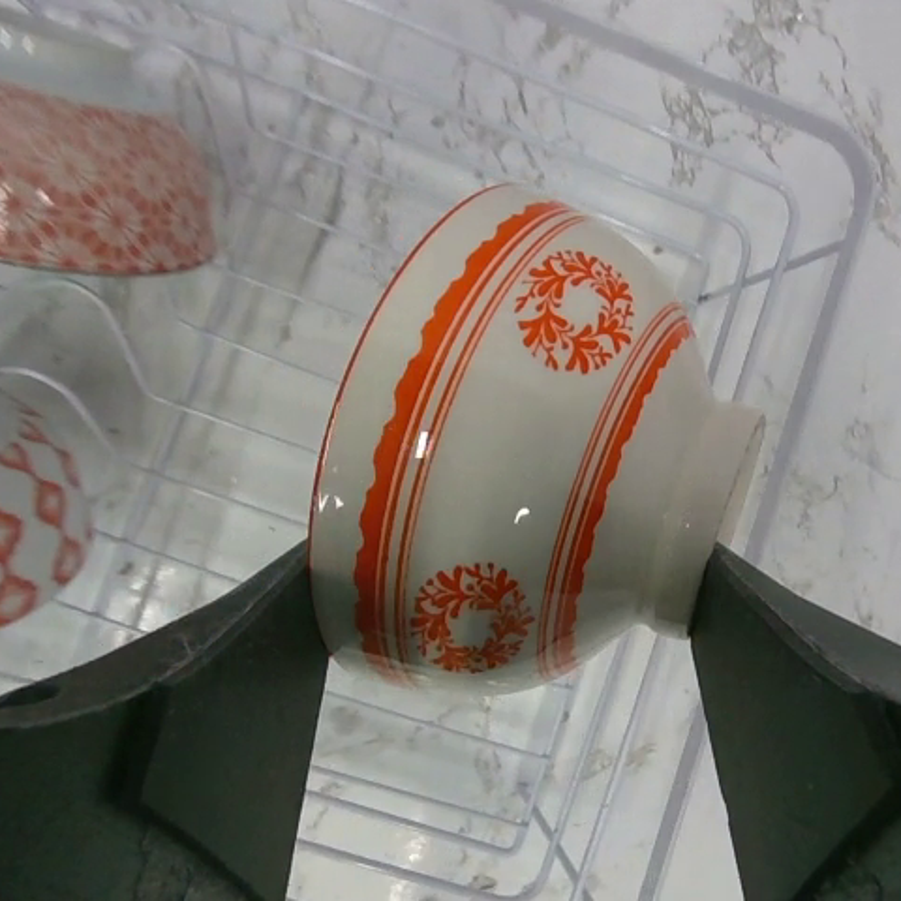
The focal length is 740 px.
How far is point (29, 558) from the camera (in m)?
0.223
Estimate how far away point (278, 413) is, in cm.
32.3
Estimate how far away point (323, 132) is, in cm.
33.1
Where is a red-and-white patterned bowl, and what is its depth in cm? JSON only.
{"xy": [534, 477], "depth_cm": 11.4}
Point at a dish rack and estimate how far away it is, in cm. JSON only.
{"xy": [350, 117], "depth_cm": 33.2}
